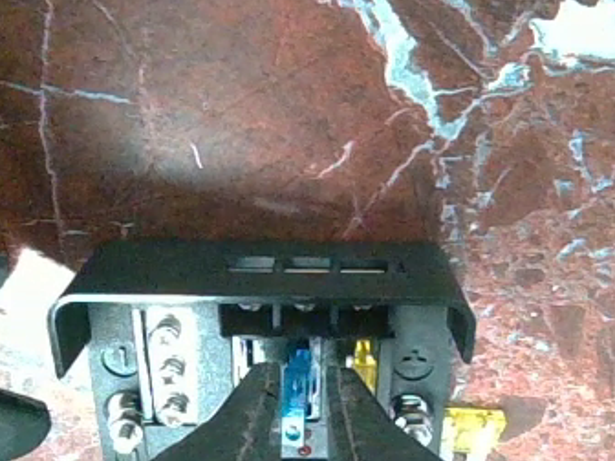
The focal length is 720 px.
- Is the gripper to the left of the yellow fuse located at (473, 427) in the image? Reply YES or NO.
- YES
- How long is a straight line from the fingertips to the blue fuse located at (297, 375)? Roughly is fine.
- 1 centimeter
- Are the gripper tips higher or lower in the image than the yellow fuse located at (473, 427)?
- higher
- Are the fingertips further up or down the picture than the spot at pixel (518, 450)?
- up
